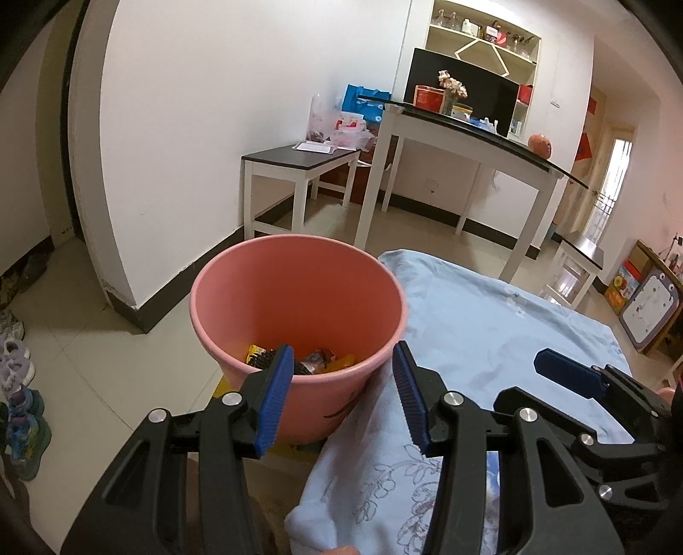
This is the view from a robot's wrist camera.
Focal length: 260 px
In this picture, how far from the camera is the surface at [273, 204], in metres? 1.405 metres
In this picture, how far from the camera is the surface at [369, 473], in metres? 0.157 metres
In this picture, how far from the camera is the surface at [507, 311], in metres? 0.350 metres
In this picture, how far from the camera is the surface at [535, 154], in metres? 0.507 metres
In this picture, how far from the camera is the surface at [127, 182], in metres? 0.486 metres
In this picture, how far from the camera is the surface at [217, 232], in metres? 0.990 metres
